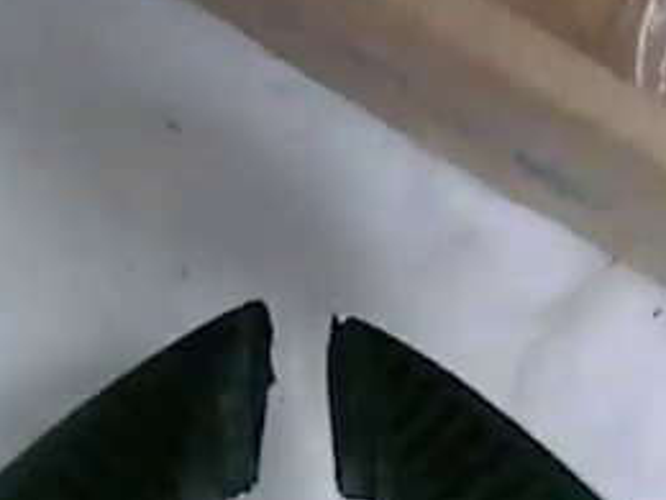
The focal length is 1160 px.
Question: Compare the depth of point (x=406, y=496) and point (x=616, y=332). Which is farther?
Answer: Point (x=616, y=332)

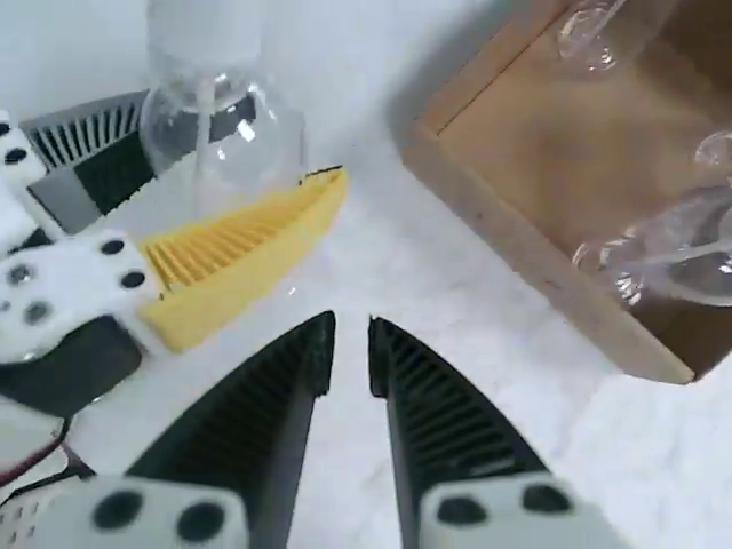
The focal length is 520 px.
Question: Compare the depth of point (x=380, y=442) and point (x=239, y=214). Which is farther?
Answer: Point (x=380, y=442)

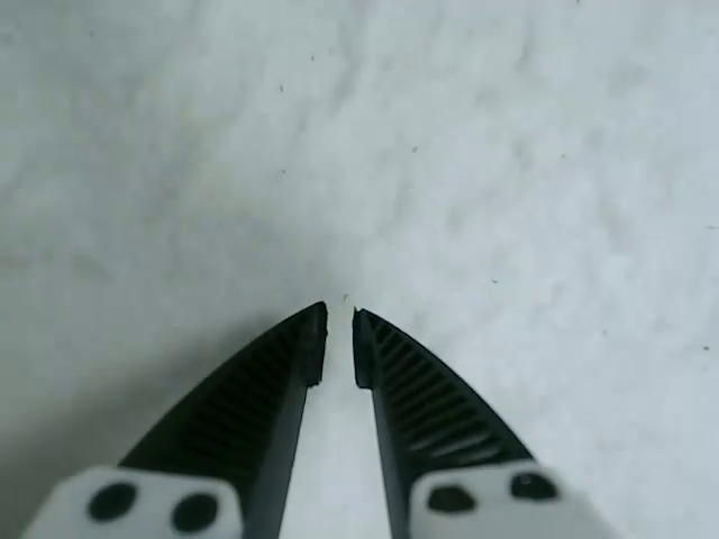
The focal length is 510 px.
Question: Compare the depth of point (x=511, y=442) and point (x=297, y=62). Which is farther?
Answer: Point (x=297, y=62)

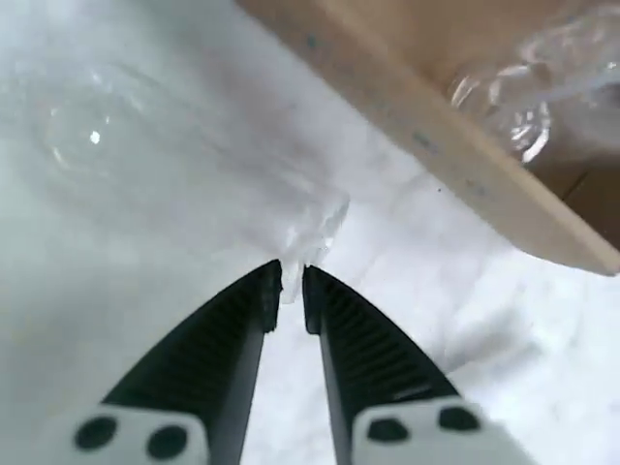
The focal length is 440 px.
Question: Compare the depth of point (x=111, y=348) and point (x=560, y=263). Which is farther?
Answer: Point (x=111, y=348)

